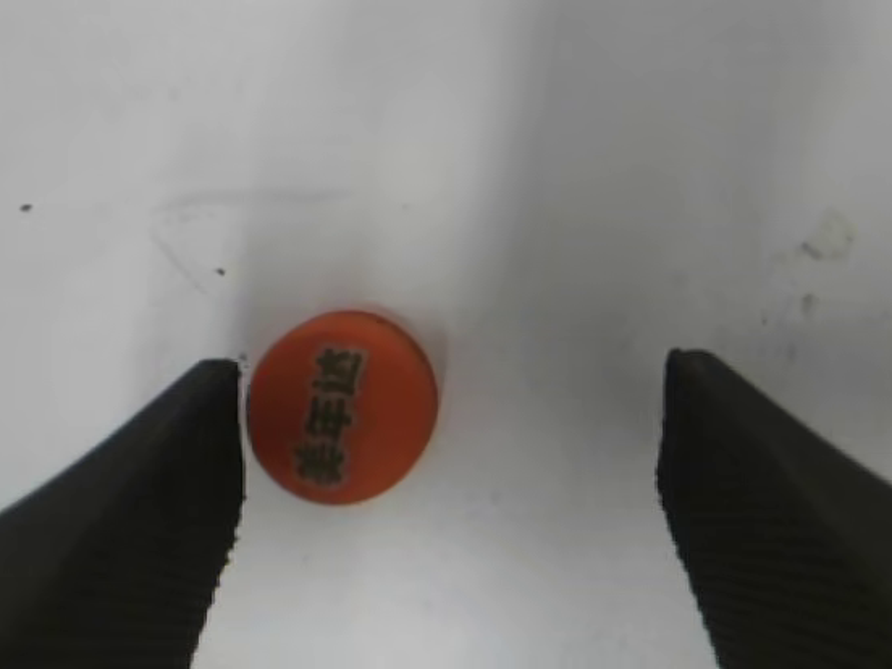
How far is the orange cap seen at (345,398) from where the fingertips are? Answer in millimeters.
Distance is 17 millimeters.
